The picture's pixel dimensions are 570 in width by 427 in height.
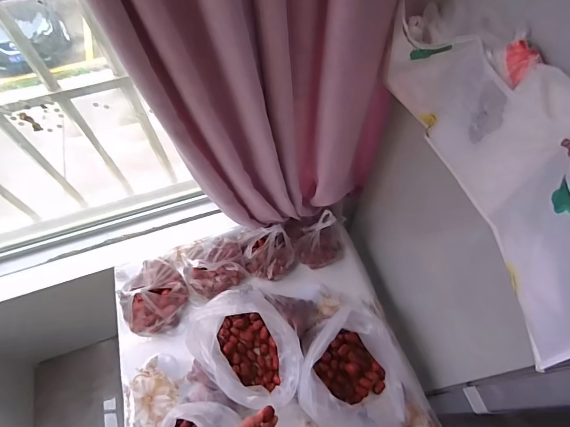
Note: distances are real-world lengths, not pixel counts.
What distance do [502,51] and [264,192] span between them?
47.9cm

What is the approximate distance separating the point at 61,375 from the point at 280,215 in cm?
103.2

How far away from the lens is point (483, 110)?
1.287ft

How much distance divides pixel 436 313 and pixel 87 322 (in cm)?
137.0

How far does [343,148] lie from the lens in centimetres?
65.3

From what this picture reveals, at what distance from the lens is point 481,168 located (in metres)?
0.44

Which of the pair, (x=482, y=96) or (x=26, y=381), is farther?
(x=26, y=381)

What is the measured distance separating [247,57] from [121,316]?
0.69 metres

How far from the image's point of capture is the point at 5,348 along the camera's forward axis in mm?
1154

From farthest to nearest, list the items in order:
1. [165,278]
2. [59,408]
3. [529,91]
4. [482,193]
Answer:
1. [59,408]
2. [165,278]
3. [482,193]
4. [529,91]

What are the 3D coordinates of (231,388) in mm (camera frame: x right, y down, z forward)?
(-102, 332, 669)

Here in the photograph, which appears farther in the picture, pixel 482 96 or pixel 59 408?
pixel 59 408

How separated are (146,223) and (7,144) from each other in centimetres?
35.4

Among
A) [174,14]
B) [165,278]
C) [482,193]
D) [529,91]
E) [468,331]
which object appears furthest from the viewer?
[165,278]

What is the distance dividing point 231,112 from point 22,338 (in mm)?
1221

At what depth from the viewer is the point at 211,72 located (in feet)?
1.56

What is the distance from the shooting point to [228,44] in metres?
0.41

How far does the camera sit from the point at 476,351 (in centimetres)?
73.8

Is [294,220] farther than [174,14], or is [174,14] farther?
[294,220]

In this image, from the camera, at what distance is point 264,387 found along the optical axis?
723 millimetres

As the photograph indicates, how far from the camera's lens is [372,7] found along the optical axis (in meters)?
0.45

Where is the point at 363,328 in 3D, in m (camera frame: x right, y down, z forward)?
(0.160, 0.235, 0.715)

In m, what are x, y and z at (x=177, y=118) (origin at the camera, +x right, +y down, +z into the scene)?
(-0.149, -0.132, 0.488)
